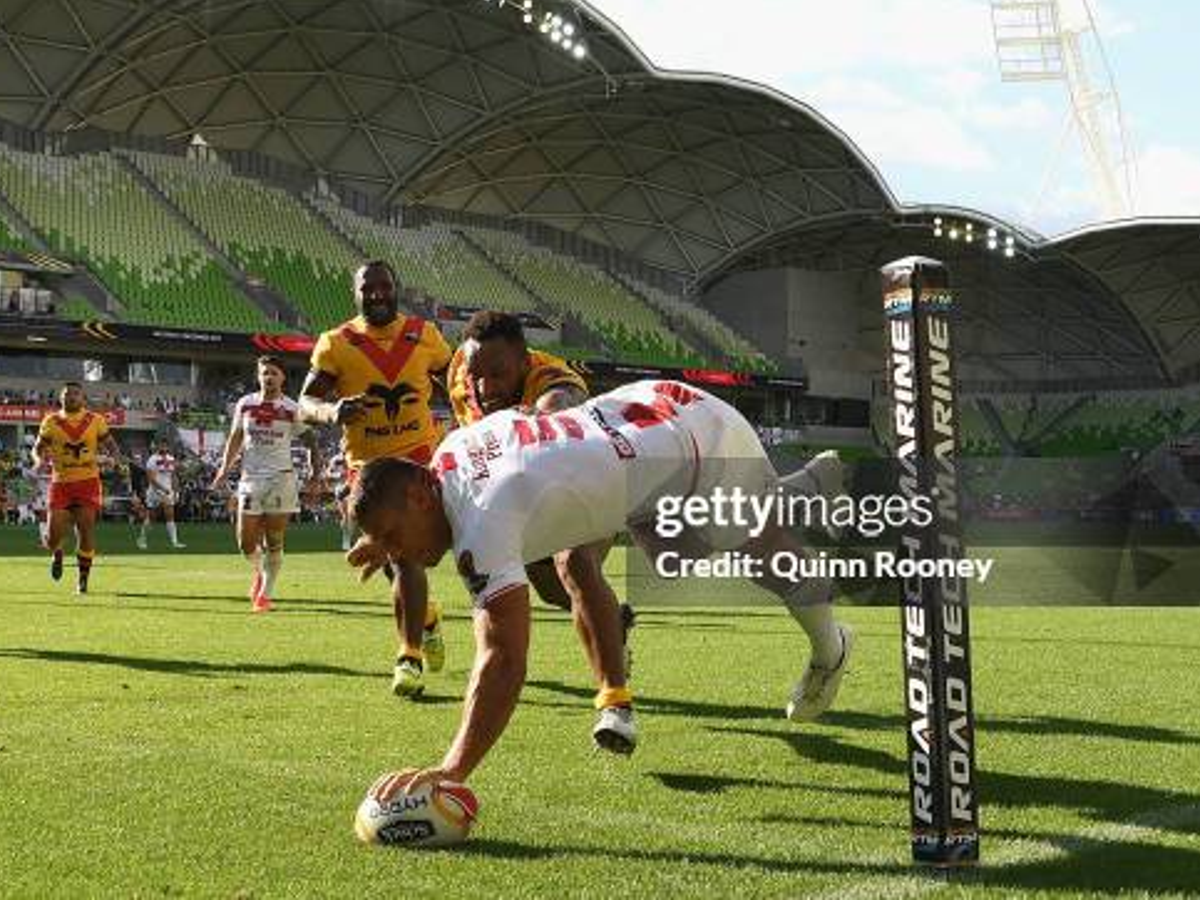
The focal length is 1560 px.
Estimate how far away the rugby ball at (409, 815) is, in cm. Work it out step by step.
Opposite edges: (357, 807), (477, 821)
Physical size: about 35.6 cm
Apparent size = sqrt((477 - 357)^2 + (821 - 807)^2) = 121 px
Depth = focal length * physical size / apparent size = 1560 * 35.6 / 121 = 459.0 cm
